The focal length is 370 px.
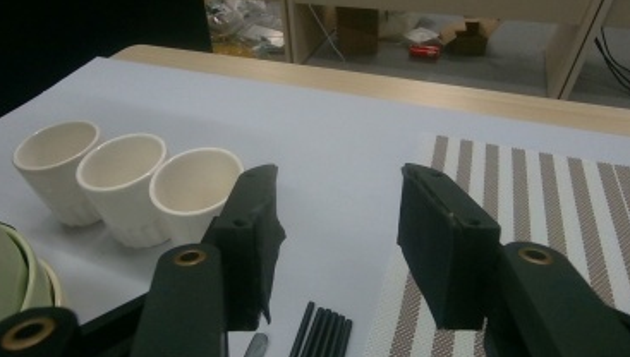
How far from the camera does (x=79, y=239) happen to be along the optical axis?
29.8 centimetres

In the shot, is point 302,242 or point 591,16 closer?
point 302,242

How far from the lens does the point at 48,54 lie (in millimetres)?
946

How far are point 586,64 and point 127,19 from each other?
76.67 inches

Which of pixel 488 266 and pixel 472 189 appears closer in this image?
pixel 488 266

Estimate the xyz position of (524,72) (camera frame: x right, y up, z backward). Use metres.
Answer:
(0.997, 0.504, -1.782)

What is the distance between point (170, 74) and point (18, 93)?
68.8 centimetres

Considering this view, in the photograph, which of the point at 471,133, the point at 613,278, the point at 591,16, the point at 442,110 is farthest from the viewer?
the point at 591,16

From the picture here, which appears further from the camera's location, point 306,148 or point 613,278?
point 306,148

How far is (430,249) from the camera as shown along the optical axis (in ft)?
0.270

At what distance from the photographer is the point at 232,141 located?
0.382 metres

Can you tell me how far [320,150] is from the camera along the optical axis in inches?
14.28

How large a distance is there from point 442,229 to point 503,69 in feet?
6.635

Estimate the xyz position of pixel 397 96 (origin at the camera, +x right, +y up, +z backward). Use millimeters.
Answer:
(101, 101, -461)

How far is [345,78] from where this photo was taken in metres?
0.502

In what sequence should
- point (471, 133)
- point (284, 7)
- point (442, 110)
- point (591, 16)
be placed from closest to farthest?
point (471, 133) < point (442, 110) < point (591, 16) < point (284, 7)

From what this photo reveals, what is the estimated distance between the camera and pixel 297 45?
1873mm

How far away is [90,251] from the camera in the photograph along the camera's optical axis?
0.289 m

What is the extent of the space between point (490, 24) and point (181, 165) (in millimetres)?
2121

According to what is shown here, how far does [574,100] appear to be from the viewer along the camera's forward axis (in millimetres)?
1553

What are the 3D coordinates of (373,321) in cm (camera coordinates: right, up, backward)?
(3.6, -9.0, -23.7)

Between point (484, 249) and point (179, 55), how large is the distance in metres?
0.609

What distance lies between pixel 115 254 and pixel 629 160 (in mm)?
435
